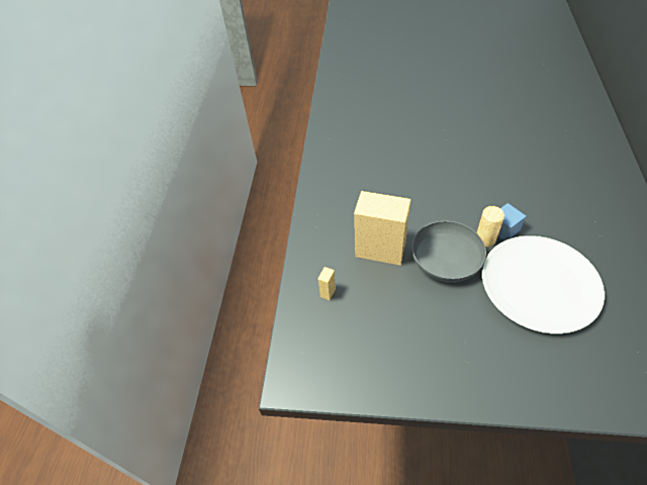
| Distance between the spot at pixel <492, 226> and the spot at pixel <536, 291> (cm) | 11.5 centimetres |
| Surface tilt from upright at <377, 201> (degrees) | 90° |
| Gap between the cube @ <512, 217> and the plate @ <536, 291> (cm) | 0.7 centimetres |
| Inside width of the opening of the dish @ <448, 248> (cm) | 11.0 centimetres |
